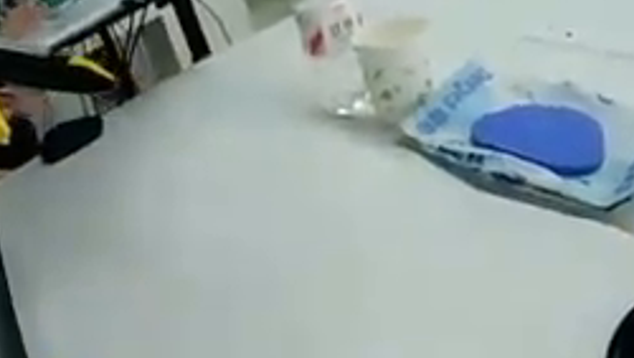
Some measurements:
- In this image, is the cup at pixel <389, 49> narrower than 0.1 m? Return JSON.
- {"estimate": true}
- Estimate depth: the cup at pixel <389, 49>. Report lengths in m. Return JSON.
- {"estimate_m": 0.423}
